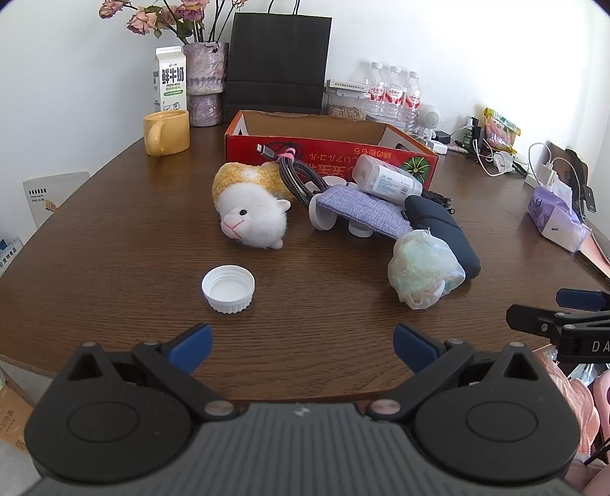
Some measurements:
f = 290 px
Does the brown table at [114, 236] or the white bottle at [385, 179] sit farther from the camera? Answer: I'd go with the white bottle.
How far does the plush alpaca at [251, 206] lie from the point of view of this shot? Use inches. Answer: Maybe 9.9 in.
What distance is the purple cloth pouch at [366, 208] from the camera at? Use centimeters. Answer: Depth: 28.5 cm.
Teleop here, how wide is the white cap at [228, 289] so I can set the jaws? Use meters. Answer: Around 0.041 m across.
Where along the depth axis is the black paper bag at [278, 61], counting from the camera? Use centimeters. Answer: 59.7 cm from the camera.
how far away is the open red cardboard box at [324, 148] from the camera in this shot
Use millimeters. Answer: 375 mm.
